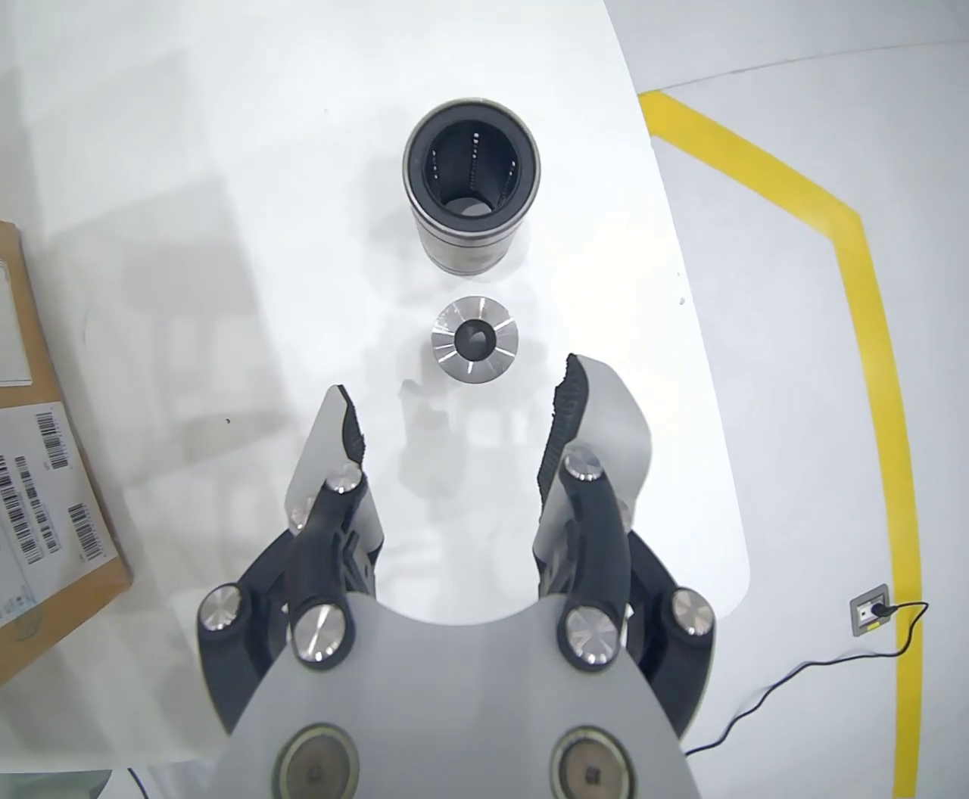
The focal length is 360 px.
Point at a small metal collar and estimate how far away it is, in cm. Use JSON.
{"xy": [475, 340], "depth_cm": 15.4}
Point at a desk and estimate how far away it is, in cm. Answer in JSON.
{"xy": [226, 228], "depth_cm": 19.7}
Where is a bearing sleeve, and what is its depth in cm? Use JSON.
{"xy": [471, 199], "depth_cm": 19.7}
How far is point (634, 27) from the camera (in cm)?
73.5
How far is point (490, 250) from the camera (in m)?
0.157
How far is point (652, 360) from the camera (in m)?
0.206
